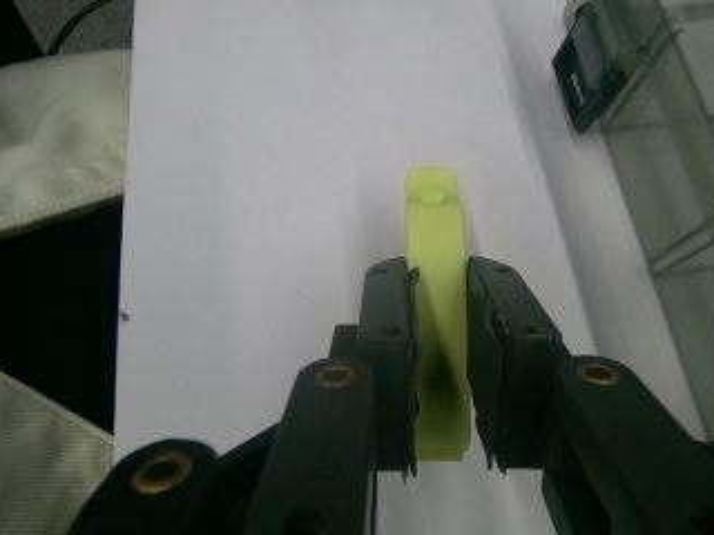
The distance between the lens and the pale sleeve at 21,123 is 23.0 centimeters.
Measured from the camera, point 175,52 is 16.7 centimeters away.
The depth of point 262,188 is 14.9 centimeters.
